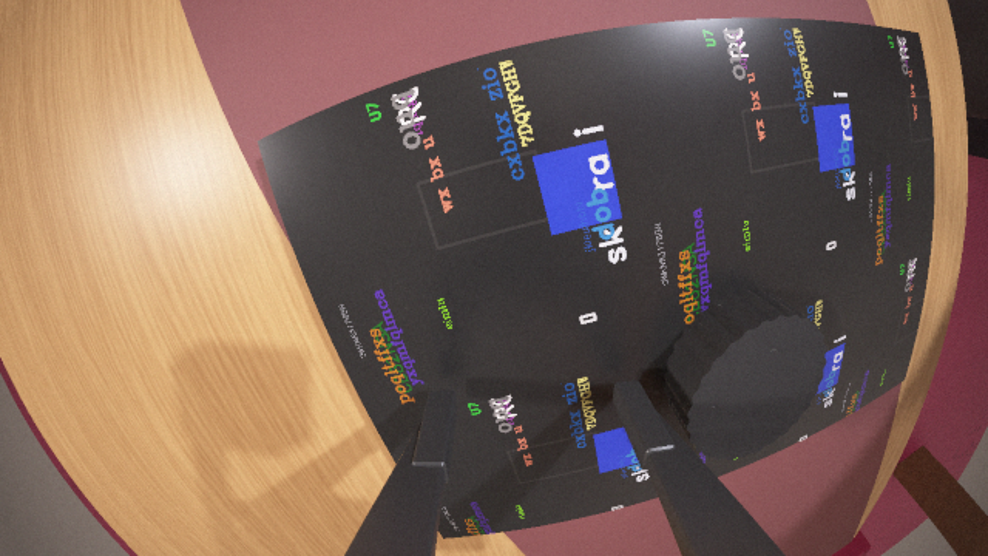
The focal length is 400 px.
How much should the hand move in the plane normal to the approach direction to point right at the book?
1.9 cm right, then 4.6 cm up
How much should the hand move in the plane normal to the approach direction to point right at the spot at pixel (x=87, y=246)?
20.2 cm left, then 4.5 cm up
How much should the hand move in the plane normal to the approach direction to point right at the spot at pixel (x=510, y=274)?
0.8 cm left, then 3.5 cm up
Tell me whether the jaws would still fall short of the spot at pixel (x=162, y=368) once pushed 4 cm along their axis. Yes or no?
no
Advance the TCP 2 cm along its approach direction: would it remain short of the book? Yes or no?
no
